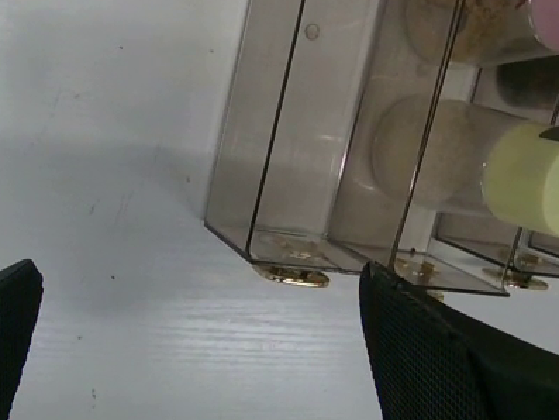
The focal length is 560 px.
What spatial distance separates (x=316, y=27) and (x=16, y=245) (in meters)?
0.190

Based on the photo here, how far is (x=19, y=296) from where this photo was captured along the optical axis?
128 mm

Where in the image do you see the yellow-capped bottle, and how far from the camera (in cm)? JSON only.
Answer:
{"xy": [549, 181], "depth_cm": 23.9}

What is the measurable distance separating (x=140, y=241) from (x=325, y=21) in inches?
6.00

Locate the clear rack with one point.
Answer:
(261, 145)

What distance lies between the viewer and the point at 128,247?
0.911 ft

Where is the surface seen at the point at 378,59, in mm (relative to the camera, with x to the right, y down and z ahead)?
(54, -84, 316)

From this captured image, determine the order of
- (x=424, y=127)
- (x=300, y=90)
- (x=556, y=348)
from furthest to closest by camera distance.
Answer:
(x=556, y=348) → (x=300, y=90) → (x=424, y=127)

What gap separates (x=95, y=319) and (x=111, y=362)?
2.8 cm

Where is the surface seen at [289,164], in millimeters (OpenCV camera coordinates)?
(5, -25, 308)

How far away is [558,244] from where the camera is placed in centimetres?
39.4

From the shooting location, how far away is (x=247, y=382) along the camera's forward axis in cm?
32.9

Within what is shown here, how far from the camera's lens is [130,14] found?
0.828ft

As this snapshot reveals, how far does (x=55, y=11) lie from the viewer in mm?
238

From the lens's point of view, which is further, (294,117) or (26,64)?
(294,117)

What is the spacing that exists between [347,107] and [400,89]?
3.5 cm

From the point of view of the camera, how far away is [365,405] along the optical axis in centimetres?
37.4

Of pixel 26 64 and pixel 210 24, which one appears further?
pixel 210 24

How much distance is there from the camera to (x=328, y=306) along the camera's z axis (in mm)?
342
